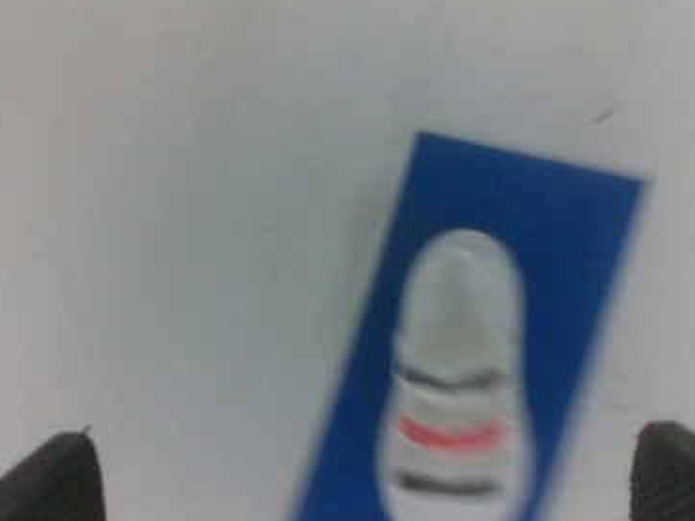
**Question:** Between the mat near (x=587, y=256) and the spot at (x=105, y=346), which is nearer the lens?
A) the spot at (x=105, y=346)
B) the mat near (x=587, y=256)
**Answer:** B

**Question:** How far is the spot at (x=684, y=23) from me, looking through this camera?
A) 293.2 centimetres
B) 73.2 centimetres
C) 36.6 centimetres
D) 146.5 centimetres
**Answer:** C

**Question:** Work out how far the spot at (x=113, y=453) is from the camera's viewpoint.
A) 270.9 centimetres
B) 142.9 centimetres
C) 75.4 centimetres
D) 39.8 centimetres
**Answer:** D

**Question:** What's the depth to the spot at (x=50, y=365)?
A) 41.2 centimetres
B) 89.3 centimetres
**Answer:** A

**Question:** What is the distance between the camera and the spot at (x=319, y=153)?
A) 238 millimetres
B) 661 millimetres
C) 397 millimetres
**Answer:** C

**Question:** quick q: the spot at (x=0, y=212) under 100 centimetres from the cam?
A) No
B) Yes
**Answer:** B

